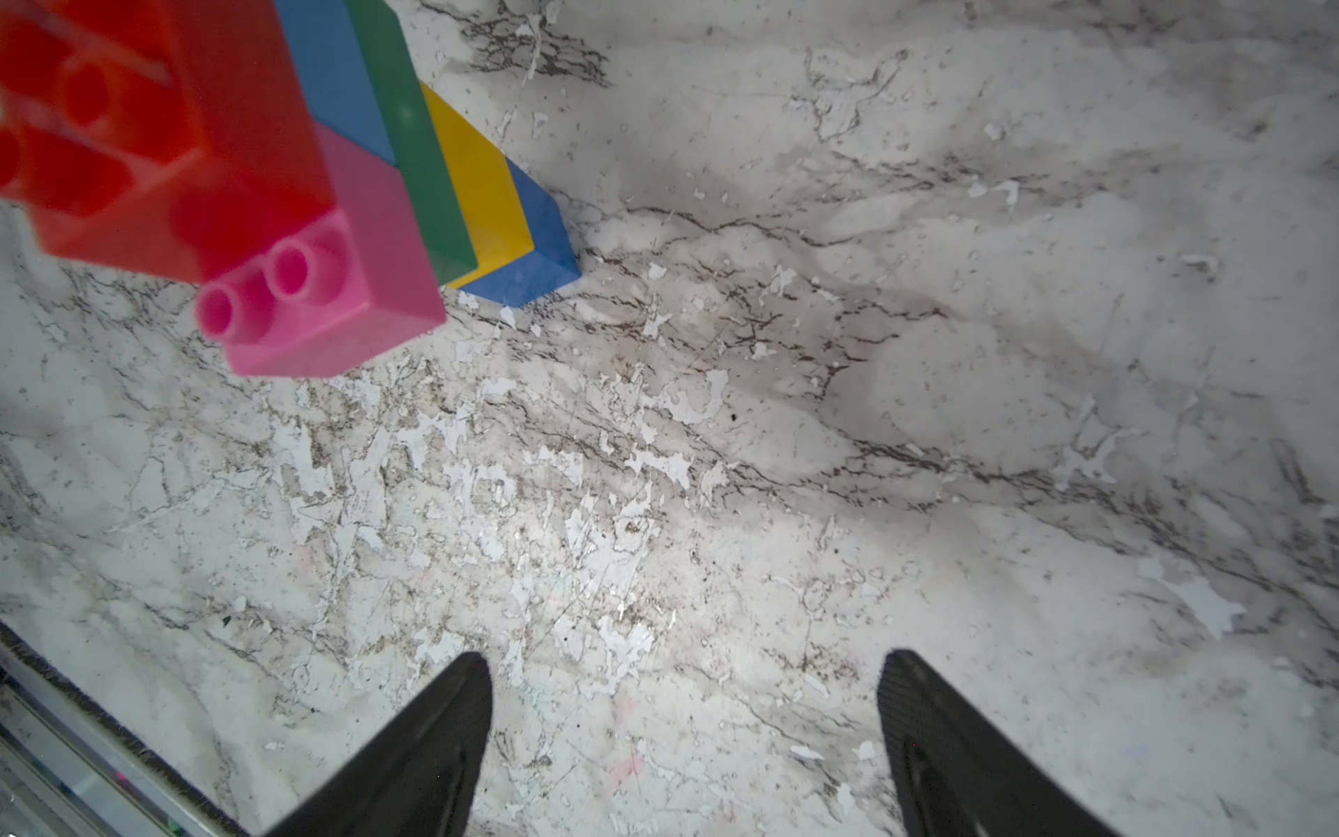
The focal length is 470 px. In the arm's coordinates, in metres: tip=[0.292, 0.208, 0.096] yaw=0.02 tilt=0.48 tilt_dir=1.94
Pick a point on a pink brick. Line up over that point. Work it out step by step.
Pink brick: at (328, 300)
Going straight down, the gripper lands at: (715, 552)
Error right in the image ≈ -0.050 m
Error up in the image ≈ 0.066 m
Image right, in the arm's axes = (cos(yaw), sin(yaw)) = (cos(0.02), sin(0.02)) = (1.000, 0.020)
Image up, in the arm's axes = (-sin(yaw), cos(yaw)) = (-0.020, 1.000)
Move = error right × image right + error up × image up = -0.050 × (1.000, 0.020) + 0.066 × (-0.020, 1.000) = (-0.051, 0.065) m
Target = tip + move = (0.292, 0.208) + (-0.051, 0.065) = (0.241, 0.273) m
Length of the move = √((-0.051)² + 0.065²) = 0.083 m
Lined up before the move (within 0.02 m)? 0.083 ≥ 0.02, so no
